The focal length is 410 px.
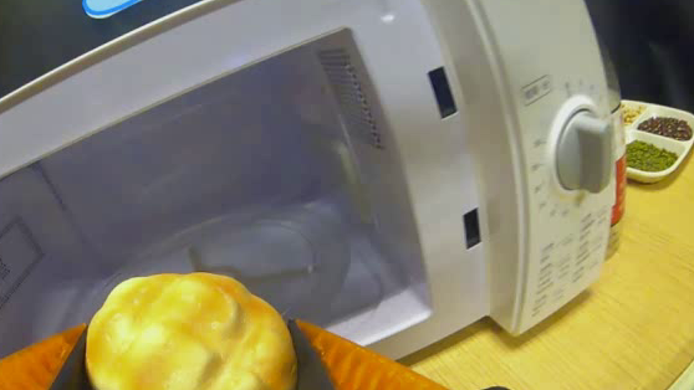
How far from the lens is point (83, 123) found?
12.3 centimetres

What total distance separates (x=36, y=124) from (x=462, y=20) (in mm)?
172

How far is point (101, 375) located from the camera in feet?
0.319

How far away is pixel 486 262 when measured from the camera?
221 millimetres

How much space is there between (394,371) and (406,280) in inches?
5.67

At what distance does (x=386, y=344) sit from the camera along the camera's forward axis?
22.9 cm

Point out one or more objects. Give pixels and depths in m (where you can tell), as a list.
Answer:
- control panel (547, 117)
- small white divided dish (661, 143)
- red-labelled container (621, 185)
- glass turntable (255, 252)
- round grey dial (583, 149)
- microwave (506, 78): 0.152 m

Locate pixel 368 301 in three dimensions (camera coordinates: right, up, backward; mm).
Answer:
(18, -77, -256)

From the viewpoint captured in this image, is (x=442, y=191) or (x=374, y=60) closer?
(x=374, y=60)

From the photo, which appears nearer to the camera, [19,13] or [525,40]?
[525,40]

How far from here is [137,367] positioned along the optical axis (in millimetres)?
99

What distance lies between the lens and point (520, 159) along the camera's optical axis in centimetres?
17.1

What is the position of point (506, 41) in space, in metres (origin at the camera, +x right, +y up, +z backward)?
(0.070, 0.065, -0.144)

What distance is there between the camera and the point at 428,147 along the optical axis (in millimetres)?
178

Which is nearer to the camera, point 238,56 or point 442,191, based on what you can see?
point 238,56

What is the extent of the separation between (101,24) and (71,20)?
0.041 meters

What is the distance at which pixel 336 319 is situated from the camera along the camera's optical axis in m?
0.249

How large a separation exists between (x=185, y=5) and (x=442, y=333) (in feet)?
1.548
